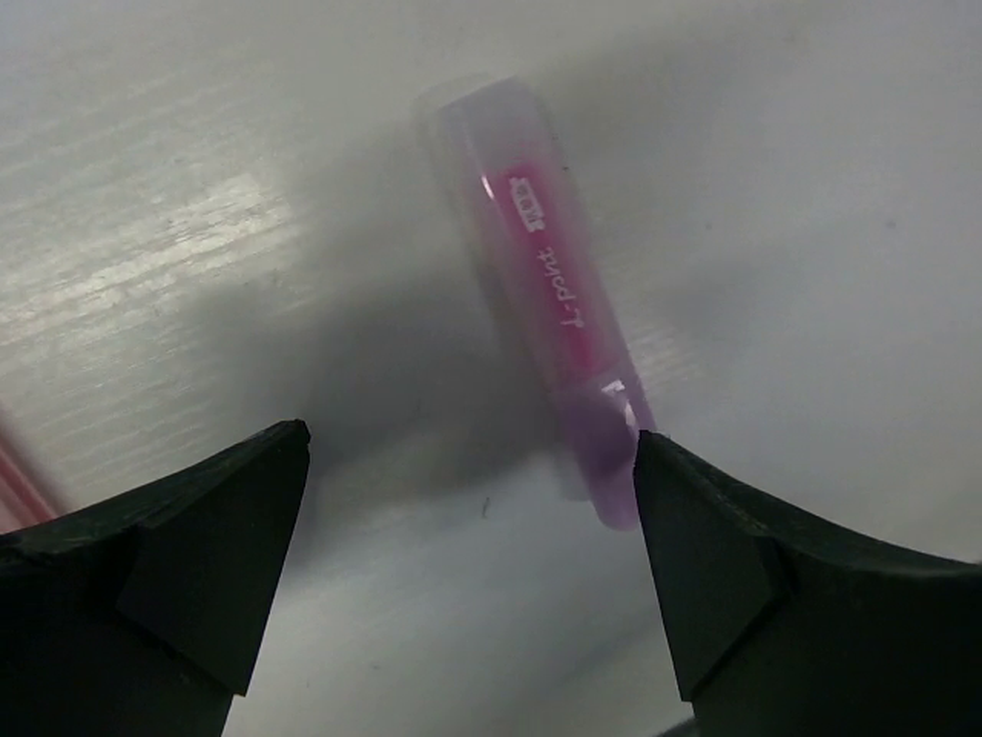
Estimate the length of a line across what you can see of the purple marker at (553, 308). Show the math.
True size ~ 2.2 cm
Edges: (522, 323), (602, 287)
Size in the image = sqrt((602 - 522)**2 + (323 - 287)**2) = 88 px
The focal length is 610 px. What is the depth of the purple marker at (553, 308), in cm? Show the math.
Distance = focal length * true size / size in the image = 610 * 2.2 / 88 = 15.2 cm
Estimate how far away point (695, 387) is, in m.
0.175
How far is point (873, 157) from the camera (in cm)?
17.0
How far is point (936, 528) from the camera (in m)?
0.210
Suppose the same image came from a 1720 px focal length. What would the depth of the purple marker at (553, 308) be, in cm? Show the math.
Distance = focal length * true size / size in the image = 1720 * 2.2 / 88 = 43.0 cm
